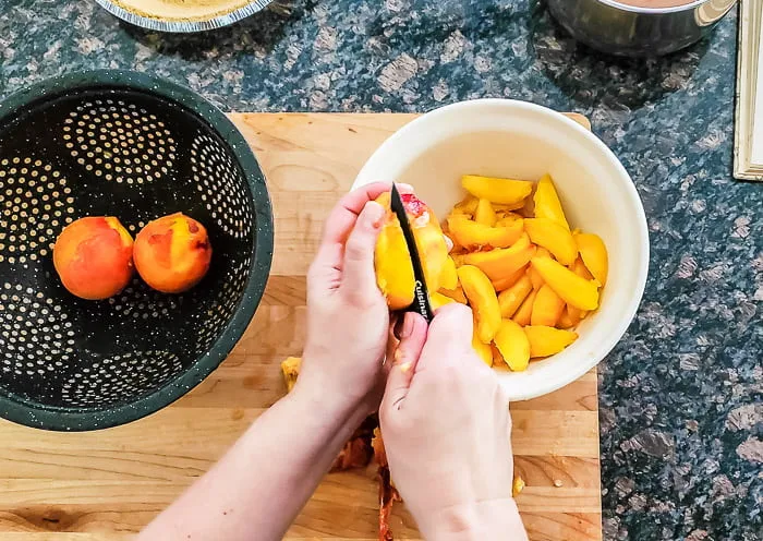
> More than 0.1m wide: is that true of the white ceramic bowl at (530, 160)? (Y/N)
Y.
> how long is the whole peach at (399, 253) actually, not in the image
0.08m.
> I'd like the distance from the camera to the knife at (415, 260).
0.88m.
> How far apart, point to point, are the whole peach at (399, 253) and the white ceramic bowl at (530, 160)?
0.16m.
